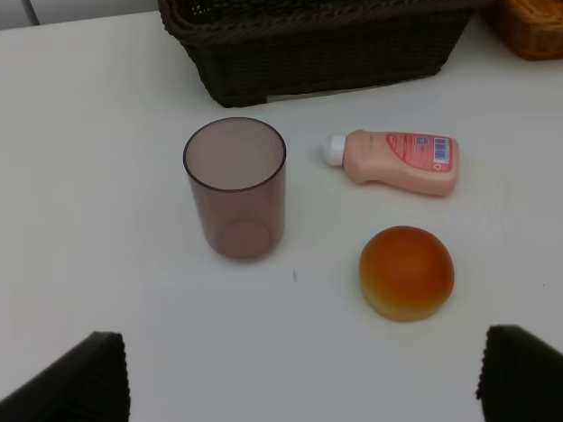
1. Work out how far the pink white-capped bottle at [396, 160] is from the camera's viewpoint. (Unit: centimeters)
about 45.0 cm
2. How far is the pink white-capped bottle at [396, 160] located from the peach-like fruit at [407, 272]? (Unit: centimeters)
about 11.4 cm
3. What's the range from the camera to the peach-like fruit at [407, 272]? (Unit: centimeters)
about 37.4 cm
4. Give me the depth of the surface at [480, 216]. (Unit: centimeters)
about 45.4 cm
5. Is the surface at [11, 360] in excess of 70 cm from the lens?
nope
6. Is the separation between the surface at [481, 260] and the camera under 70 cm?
yep
